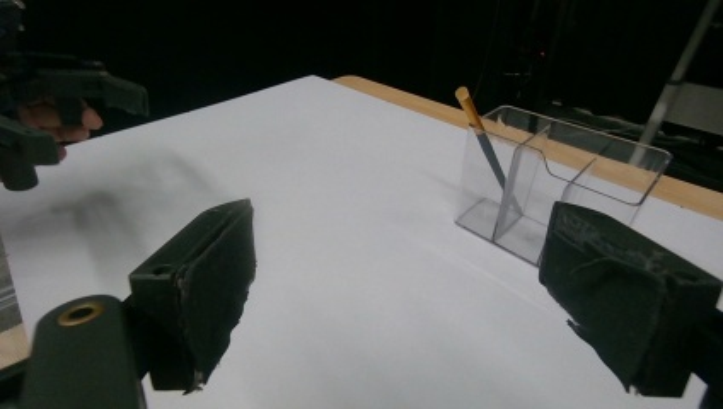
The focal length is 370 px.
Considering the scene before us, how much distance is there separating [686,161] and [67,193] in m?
2.110

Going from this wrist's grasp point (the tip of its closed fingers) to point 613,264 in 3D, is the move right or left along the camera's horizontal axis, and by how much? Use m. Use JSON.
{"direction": "right", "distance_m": 0.036}

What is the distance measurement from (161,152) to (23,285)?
22.2cm

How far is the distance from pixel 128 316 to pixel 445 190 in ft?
1.197

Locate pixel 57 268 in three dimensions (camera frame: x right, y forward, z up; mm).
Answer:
(-263, 319, -56)

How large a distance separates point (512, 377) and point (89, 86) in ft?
1.309

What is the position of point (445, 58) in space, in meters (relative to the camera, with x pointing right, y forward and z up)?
(0.342, 1.487, 0.585)

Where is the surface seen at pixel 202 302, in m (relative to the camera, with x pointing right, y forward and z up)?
(-0.030, 0.070, -0.019)

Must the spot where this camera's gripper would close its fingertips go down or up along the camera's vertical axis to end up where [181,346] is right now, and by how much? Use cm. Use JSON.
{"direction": "down", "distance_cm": 1.9}

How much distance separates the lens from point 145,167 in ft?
1.483

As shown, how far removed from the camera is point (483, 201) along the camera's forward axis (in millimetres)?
318

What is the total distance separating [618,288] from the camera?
0.214 feet

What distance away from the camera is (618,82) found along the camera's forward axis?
180.7cm

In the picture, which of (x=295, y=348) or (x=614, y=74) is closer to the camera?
(x=295, y=348)

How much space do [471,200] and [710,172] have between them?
1.810m

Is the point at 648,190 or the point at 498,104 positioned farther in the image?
the point at 498,104

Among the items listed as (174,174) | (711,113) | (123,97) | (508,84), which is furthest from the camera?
(508,84)

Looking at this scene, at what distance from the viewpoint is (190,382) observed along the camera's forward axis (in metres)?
0.070

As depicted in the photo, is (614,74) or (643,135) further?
(614,74)

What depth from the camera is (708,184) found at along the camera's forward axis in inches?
57.02

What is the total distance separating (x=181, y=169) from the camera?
1.461 feet

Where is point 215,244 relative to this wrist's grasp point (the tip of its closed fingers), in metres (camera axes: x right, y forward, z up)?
(-0.038, -0.037, -0.002)

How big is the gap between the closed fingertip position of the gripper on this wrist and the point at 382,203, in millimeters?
273

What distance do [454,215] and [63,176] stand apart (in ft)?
1.495

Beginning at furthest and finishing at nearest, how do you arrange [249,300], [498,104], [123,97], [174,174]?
[498,104] > [174,174] > [123,97] > [249,300]

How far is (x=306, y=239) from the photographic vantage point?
1.122ft

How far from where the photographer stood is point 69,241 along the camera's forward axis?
34.8cm
